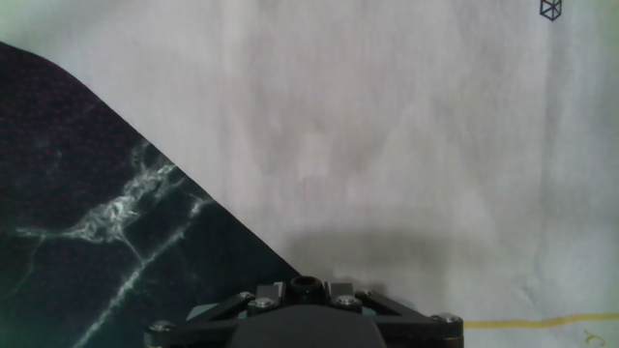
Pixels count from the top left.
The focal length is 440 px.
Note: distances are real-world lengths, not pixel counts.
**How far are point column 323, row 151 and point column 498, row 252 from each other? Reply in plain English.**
14.9 centimetres

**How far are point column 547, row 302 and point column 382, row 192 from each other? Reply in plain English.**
15.2 centimetres

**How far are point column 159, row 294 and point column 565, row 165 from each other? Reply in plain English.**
30.7 centimetres

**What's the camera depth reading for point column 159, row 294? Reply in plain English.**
Close to 32.2 centimetres.

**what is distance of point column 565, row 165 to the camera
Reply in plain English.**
Estimated at 31.2 centimetres.

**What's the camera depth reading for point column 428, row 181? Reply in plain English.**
Roughly 31.1 centimetres.

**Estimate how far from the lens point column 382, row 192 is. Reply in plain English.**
About 31.2 centimetres from the camera.

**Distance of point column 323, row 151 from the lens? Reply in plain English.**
Maybe 30.6 centimetres.

